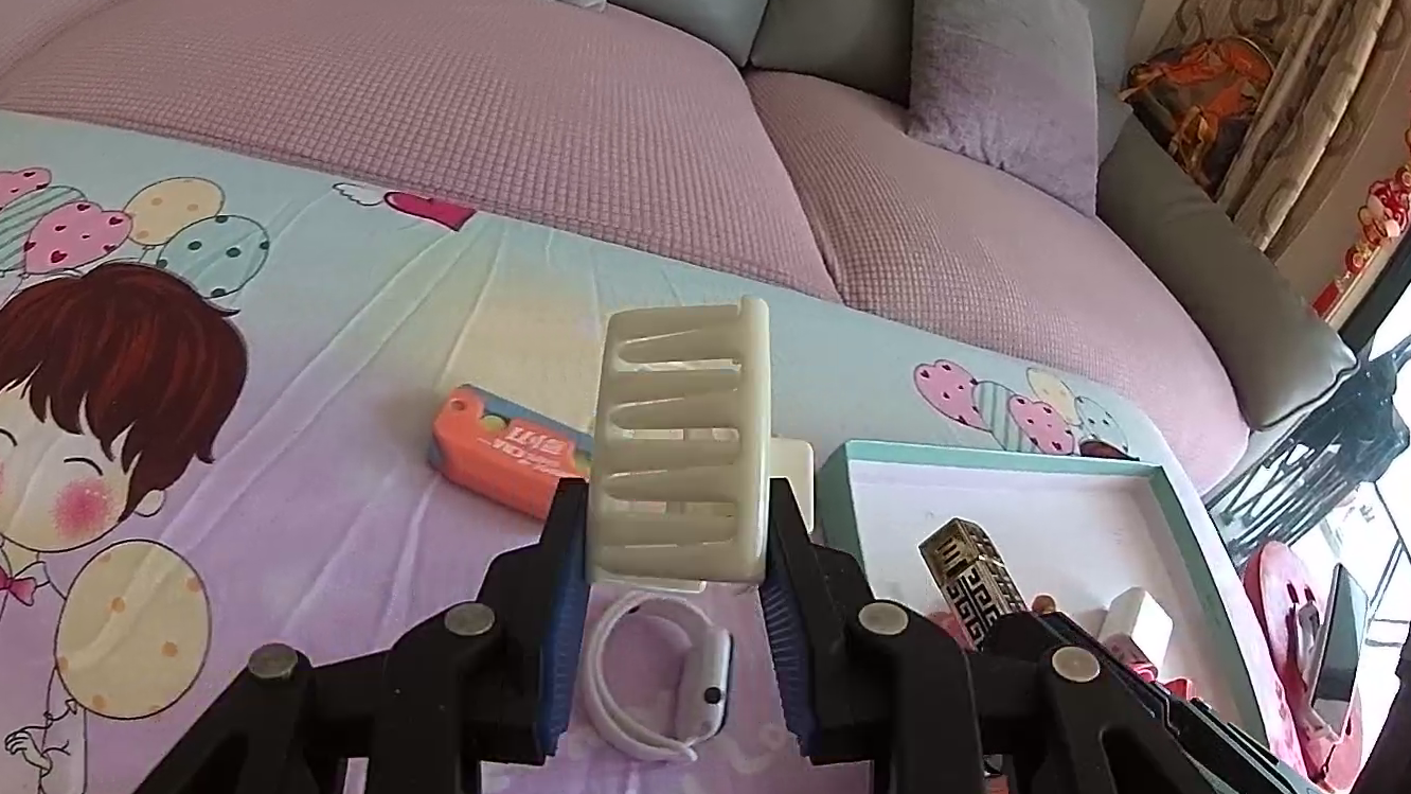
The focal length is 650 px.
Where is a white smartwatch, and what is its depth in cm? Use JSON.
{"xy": [701, 695], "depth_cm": 17.7}
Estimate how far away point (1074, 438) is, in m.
0.395
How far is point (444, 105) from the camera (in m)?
0.426
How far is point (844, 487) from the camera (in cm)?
25.9
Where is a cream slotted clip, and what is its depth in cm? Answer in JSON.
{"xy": [678, 494], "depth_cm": 10.2}
